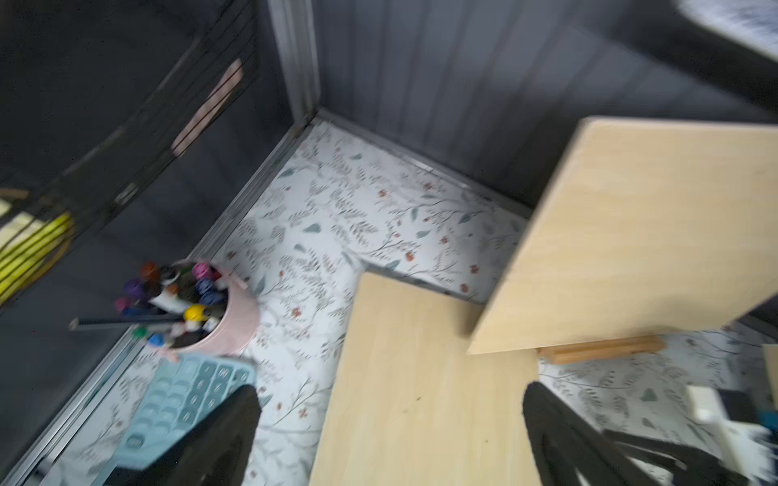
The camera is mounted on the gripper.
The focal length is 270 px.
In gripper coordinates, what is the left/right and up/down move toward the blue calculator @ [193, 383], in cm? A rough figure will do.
The gripper should go 25 centimetres to the left and 22 centimetres down.
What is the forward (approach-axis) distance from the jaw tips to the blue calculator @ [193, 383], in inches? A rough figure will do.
7 inches more.
